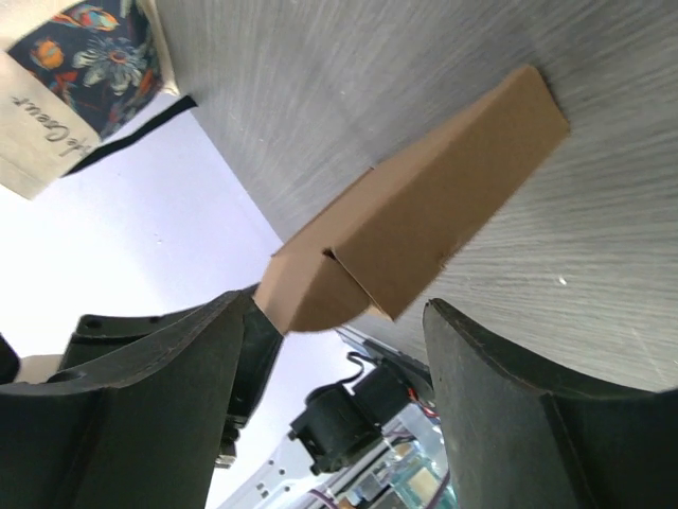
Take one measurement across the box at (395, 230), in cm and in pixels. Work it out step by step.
Physical span ≈ 10.4 cm
Opposite edges: (282, 332), (549, 95)
Span in the image = √((549 − 282)² + (332 − 95)²) = 357 px
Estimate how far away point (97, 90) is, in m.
0.439
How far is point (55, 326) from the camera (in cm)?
66.8
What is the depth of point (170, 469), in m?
0.085
